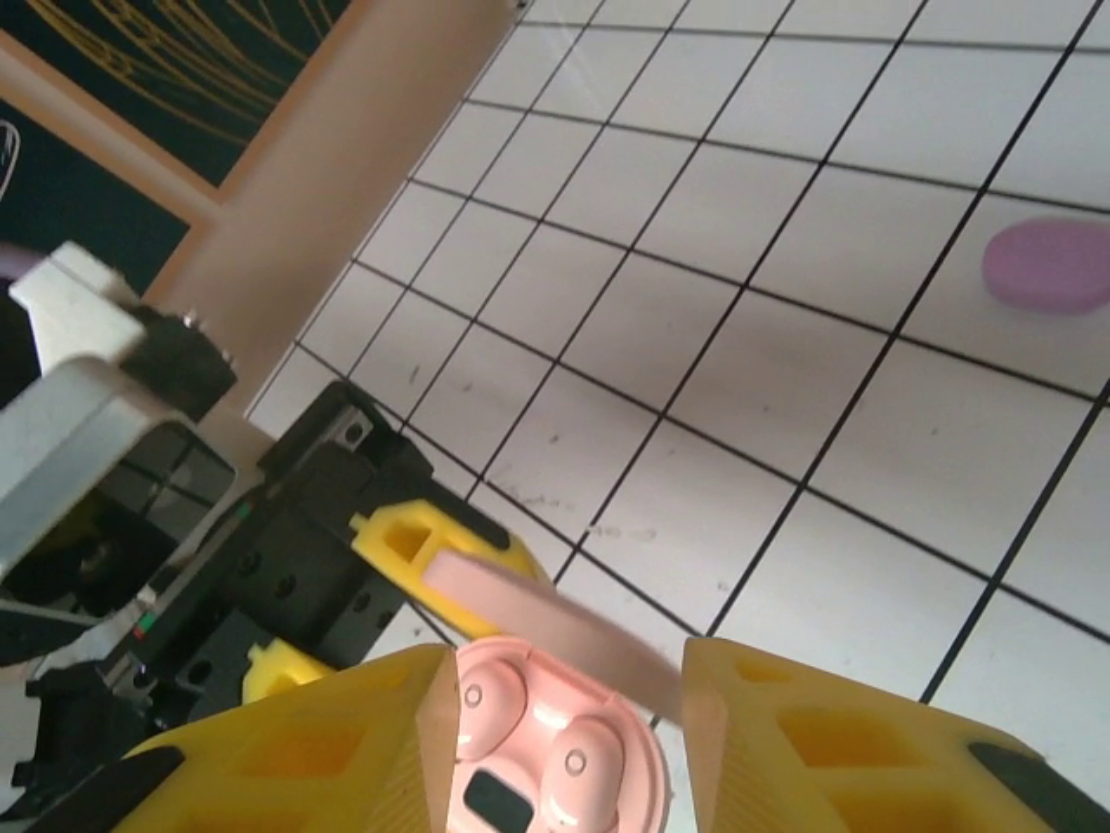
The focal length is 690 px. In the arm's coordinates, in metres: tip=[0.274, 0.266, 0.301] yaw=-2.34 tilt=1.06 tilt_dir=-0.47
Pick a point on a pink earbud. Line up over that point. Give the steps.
Pink earbud: at (583, 771)
Going straight down, the gripper lands at: (636, 697)
Offset right in the picture ≈ -0.019 m
Offset up in the picture ≈ -0.009 m
Picture right, in the arm's axes = (cos(yaw), sin(yaw)) = (cos(-2.34), sin(-2.34)) = (-0.696, -0.718)
Picture up, in the arm's axes = (-sin(yaw), cos(yaw)) = (0.718, -0.696)
Move = offset right * picture right + offset up * picture up = -0.019 * (-0.696, -0.718) + (-0.009) * (0.718, -0.696) = (0.007, 0.020) m
Target = tip + move = (0.274, 0.266) + (0.007, 0.020) = (0.281, 0.286) m
Distance to move = sqrt(0.007^2 + 0.020^2) = 0.021 m
Already lined up (within 0.02 m)? 0.021 >= 0.02, so no
